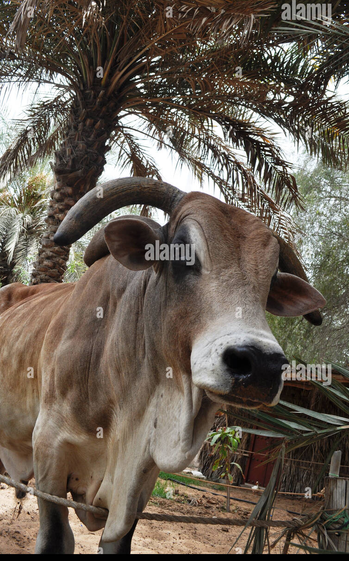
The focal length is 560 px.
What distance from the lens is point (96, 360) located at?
2.56 metres

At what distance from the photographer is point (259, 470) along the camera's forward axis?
13568 millimetres

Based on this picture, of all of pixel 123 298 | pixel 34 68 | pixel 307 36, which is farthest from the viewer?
pixel 34 68

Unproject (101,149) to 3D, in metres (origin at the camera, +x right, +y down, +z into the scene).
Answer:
(-0.97, -1.73, 7.30)

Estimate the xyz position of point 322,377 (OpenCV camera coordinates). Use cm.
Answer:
(71, 47, 268)

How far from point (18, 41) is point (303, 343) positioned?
1105 centimetres

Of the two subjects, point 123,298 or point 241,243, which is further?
point 123,298

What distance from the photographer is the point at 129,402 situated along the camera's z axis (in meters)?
2.39

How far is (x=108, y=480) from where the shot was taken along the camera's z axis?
2.44 meters

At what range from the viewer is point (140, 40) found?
21.4 ft

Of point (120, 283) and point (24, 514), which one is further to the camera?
point (24, 514)

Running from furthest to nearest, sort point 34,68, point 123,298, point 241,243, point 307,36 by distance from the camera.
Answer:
point 34,68, point 307,36, point 123,298, point 241,243

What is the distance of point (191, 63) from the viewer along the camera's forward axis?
21.1ft

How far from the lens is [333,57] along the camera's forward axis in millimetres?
6000

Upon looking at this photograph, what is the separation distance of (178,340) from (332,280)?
13.1 meters

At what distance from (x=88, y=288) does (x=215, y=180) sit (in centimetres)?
551

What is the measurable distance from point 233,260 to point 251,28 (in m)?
3.92

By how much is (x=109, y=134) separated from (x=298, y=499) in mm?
9549

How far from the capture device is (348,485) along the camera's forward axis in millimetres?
3006

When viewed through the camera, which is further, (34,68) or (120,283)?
(34,68)

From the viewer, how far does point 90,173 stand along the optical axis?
7.19m

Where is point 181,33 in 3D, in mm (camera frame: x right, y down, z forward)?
(73, -2706, 6050)

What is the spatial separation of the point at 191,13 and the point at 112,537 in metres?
5.45
